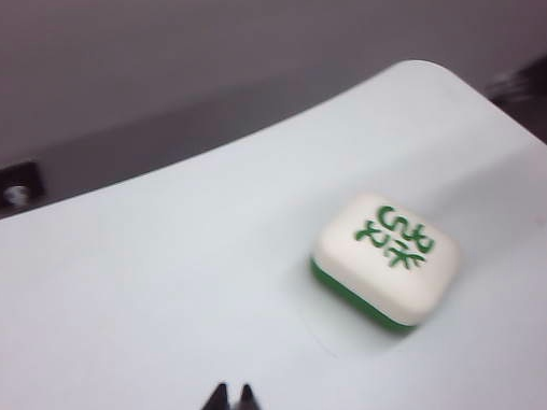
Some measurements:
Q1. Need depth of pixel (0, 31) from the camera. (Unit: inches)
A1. Roughly 23.2 in.

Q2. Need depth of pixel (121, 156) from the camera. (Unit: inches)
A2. Roughly 33.4 in.

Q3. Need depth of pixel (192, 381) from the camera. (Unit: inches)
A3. Roughly 13.4 in.

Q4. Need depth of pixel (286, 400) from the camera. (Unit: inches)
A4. Roughly 13.4 in.

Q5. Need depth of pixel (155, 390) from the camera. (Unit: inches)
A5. Roughly 13.1 in.

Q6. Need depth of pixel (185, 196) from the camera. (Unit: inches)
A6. Roughly 17.5 in.

